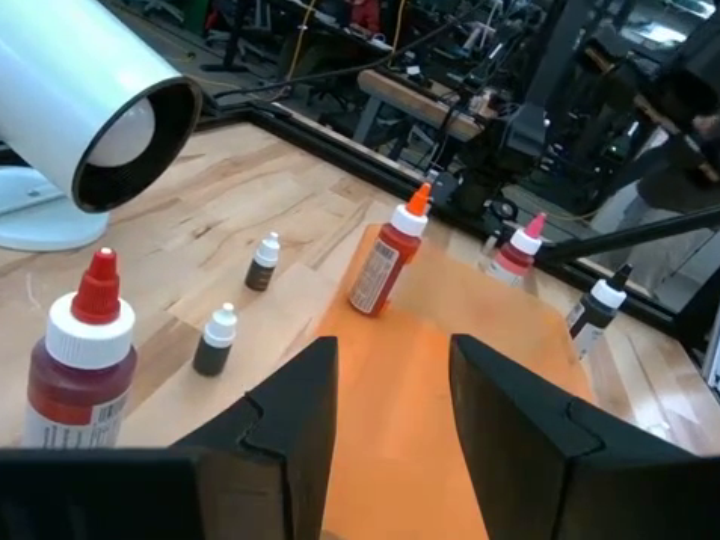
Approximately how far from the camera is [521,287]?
0.647 m

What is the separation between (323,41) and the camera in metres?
4.338

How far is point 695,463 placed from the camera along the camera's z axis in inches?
1.57

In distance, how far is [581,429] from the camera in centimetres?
6.4

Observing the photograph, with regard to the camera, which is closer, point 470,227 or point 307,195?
point 307,195

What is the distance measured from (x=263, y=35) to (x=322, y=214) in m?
4.577

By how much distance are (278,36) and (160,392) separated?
481.7 cm

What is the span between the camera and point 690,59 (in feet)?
1.302

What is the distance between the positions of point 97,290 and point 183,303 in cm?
18.8

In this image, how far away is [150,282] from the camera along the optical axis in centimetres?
34.7

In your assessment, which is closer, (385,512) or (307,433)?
(307,433)

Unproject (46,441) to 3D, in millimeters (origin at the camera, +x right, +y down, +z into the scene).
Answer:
(-114, 62, 174)

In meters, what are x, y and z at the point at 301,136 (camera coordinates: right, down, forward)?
(-0.095, -0.216, 0.791)

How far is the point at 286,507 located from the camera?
0.196 ft

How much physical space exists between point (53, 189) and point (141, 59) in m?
0.146

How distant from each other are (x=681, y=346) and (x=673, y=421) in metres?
0.271

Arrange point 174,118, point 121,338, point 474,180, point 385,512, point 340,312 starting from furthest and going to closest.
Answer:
1. point 474,180
2. point 340,312
3. point 174,118
4. point 385,512
5. point 121,338

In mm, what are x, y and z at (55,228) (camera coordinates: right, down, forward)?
(-214, -29, 338)

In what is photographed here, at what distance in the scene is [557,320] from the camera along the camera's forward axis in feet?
1.398

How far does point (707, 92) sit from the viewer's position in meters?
0.412

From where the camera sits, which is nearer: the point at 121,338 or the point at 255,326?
the point at 121,338

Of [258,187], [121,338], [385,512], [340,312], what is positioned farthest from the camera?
[258,187]

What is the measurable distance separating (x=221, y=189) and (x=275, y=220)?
0.073 meters
